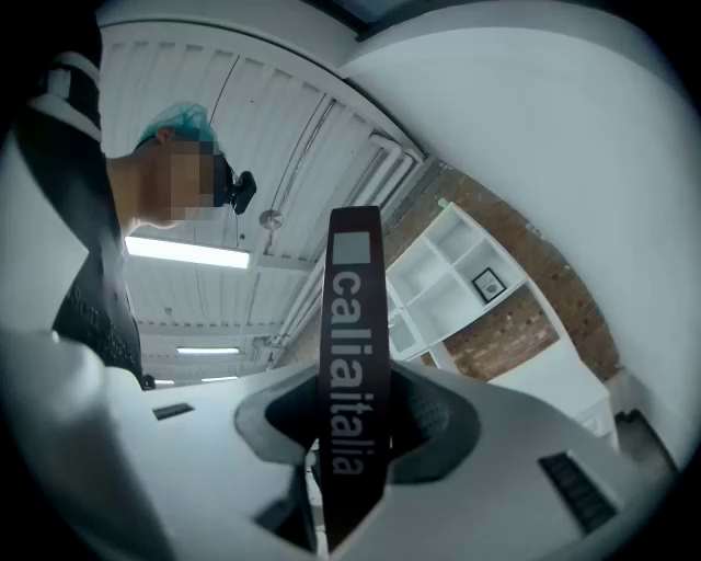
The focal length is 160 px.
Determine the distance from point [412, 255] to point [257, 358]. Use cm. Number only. 408.1
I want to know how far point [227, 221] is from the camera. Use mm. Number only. 1387
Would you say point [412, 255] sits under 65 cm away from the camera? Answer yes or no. no
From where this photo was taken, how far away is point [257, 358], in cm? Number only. 339.4
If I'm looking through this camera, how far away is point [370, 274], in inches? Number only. 3.8
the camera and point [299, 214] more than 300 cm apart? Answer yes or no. no
